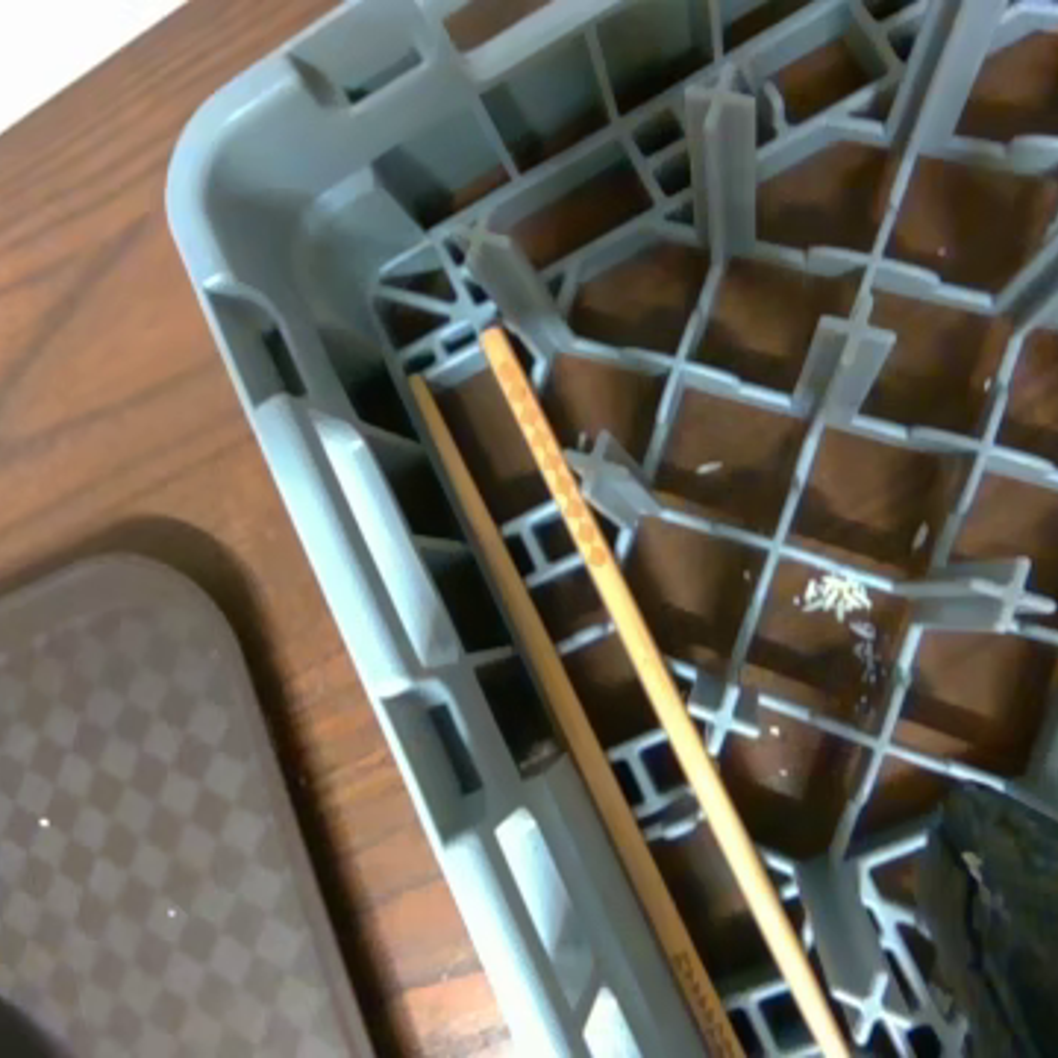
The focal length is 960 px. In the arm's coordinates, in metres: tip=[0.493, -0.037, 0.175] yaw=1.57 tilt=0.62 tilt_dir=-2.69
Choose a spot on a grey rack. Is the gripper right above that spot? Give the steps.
Grey rack: at (380, 157)
Going straight down, the gripper lands at: (633, 728)
Gap right in the picture ≈ -0.054 m
Gap up in the picture ≈ 0.145 m
Picture right, in the arm's axes = (cos(yaw), sin(yaw)) = (cos(1.57), sin(1.57)) = (0.001, 1.000)
Picture up, in the arm's axes = (-sin(yaw), cos(yaw)) = (-1.000, 0.001)
Move = gap right × picture right + gap up × picture up = -0.054 × (0.001, 1.000) + 0.145 × (-1.000, 0.001) = (-0.145, -0.054) m
Target = tip + move = (0.493, -0.037) + (-0.145, -0.054) = (0.348, -0.091) m
Distance to move = √((-0.145)² + (-0.054)²) = 0.155 m
Lined up (within 0.02 m)? 0.155 ≥ 0.02, so no
